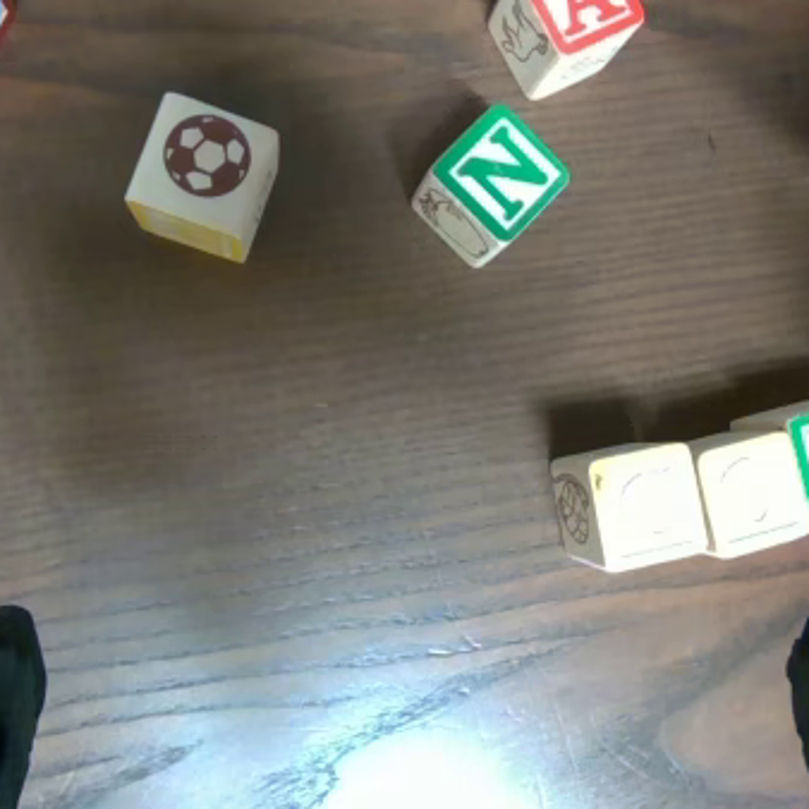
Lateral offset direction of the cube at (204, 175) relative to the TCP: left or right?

left

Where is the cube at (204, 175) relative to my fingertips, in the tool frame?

left: 5.1 centimeters; up: 3.3 centimeters; forward: 12.5 centimeters

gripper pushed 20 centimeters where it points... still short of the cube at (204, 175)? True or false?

false

